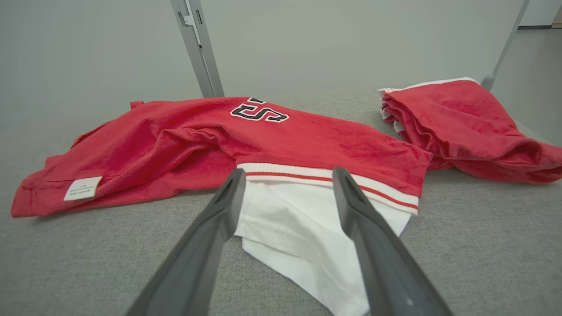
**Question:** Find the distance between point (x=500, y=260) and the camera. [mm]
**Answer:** 154mm

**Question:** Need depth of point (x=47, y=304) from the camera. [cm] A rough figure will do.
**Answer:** 16cm

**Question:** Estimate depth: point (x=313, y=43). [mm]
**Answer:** 652mm

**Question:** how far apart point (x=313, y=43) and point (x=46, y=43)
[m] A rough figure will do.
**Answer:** 0.82m

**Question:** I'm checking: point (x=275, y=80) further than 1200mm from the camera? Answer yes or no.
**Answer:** No

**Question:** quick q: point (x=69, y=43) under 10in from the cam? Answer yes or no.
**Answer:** No

